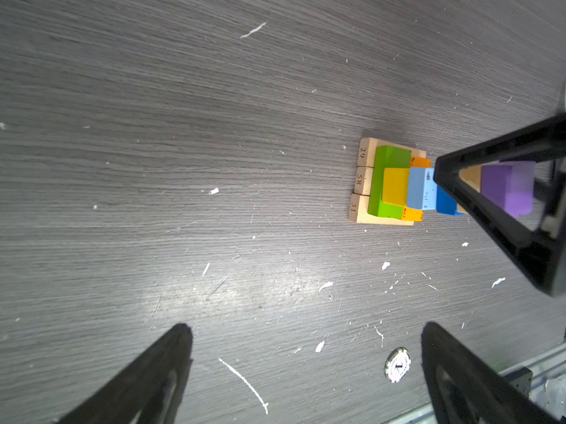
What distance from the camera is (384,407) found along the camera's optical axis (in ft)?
0.947

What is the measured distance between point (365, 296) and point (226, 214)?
0.169m

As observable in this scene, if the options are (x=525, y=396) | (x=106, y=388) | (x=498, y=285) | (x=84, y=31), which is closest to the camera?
(x=525, y=396)

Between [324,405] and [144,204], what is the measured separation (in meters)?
0.256

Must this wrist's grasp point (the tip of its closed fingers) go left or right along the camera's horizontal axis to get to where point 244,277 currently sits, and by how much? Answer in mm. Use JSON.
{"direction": "left", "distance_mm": 39}

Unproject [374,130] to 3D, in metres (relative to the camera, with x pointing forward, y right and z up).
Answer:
(0.224, 0.091, 0.075)

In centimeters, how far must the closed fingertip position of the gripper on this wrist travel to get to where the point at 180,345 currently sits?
4.3

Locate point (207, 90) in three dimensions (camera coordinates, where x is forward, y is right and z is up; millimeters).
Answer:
(172, -53, 82)

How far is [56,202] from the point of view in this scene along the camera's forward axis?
0.157m

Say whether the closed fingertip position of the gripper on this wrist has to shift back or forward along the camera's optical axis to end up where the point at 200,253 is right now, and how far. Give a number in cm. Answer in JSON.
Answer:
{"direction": "forward", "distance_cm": 9.4}

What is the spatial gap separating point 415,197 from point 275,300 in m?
0.143

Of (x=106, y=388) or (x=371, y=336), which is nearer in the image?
(x=106, y=388)

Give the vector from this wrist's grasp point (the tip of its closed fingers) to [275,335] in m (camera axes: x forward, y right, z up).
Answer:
(0.128, -0.013, -0.058)

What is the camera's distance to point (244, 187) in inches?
7.58

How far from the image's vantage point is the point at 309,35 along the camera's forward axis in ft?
0.620

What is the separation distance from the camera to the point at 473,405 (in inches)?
2.33

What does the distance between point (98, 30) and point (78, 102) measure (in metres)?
0.042

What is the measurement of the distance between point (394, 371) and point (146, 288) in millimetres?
284

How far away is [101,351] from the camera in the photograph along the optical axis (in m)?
0.179

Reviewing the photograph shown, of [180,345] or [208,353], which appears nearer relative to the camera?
[180,345]

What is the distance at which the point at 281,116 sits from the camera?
0.193 metres

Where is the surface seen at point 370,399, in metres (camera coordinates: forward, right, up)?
(0.278, 0.104, -0.205)

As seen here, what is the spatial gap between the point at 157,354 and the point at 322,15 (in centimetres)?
23.7

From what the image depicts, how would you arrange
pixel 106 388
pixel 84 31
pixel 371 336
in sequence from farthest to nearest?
1. pixel 371 336
2. pixel 84 31
3. pixel 106 388

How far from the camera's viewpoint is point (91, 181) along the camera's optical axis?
161 mm

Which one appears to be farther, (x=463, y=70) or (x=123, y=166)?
(x=463, y=70)

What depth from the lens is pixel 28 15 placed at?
139mm
